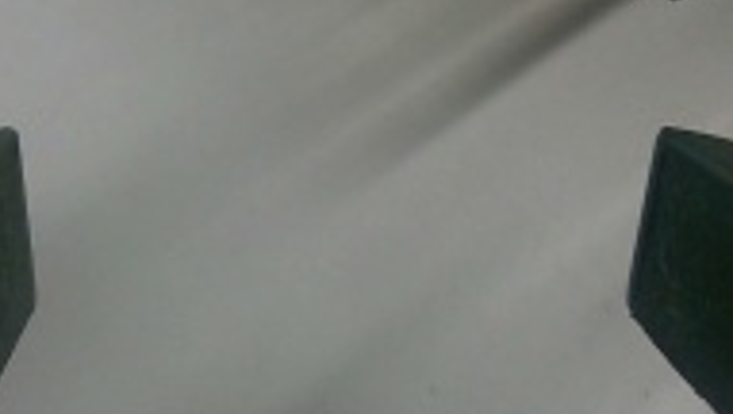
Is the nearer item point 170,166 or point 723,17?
point 170,166

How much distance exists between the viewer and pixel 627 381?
0.18 meters

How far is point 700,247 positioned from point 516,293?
84 millimetres

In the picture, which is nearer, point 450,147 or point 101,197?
point 101,197

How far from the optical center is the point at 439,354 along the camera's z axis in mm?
170

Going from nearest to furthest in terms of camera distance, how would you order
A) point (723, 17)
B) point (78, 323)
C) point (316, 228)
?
point (78, 323) < point (316, 228) < point (723, 17)

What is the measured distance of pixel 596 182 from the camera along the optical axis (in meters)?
0.20

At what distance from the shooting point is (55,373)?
0.500ft

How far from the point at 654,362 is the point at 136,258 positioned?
10.9cm

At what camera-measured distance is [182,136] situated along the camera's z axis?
181 millimetres

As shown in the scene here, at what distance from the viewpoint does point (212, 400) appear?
15.7cm

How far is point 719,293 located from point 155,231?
0.11 m

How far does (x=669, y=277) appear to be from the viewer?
0.10 metres

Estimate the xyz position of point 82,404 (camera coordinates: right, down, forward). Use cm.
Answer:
(-5.3, 3.7, 15.1)

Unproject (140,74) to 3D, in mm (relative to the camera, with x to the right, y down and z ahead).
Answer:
(-52, -30, 186)

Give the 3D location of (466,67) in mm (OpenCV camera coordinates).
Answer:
(24, -34, 206)

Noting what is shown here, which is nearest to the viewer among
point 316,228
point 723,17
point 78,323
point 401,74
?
point 78,323

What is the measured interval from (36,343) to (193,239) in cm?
3.7

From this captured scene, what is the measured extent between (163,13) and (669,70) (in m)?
0.13

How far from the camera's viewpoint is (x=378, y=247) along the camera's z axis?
0.586ft

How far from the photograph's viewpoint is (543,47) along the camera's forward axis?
21.3 cm

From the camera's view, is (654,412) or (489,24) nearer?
(654,412)

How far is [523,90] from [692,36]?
0.173 ft
